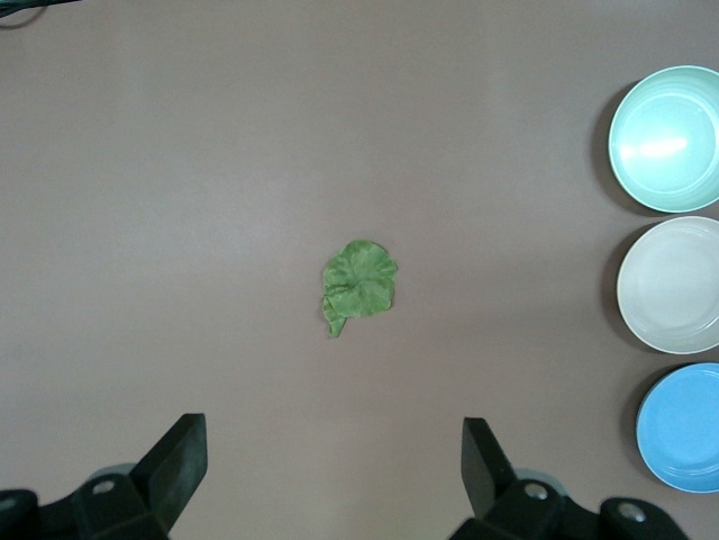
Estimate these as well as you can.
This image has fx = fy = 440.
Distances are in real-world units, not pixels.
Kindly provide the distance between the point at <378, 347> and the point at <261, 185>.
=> 0.293 meters.
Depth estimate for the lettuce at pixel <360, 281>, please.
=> 0.635 meters.
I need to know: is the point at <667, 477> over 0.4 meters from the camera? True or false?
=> True.
